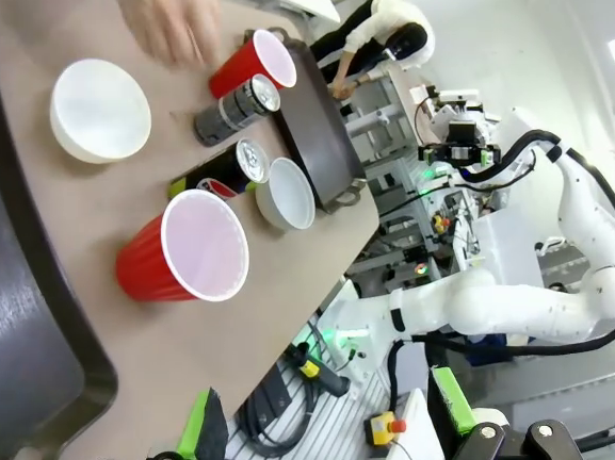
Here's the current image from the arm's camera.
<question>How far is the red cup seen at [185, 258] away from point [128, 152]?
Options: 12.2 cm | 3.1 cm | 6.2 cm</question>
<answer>12.2 cm</answer>
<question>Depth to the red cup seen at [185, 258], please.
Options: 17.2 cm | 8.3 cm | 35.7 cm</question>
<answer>35.7 cm</answer>
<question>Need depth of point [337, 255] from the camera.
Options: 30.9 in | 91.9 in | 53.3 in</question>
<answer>30.9 in</answer>
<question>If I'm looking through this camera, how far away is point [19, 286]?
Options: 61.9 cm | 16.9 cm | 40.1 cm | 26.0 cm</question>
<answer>26.0 cm</answer>
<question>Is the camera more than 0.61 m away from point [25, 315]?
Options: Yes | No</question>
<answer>No</answer>
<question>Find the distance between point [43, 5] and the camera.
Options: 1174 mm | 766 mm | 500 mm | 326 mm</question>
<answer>326 mm</answer>
